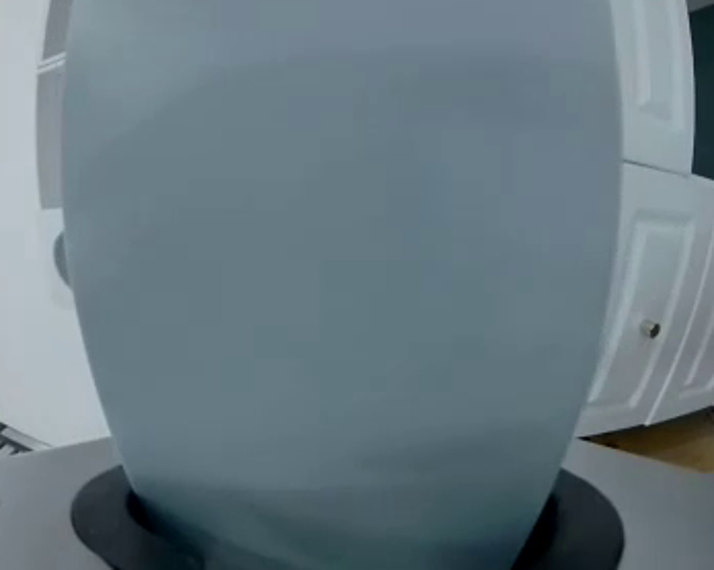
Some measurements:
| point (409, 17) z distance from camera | 3 centimetres |
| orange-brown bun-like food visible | no |
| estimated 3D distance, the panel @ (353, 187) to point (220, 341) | 3 centimetres |
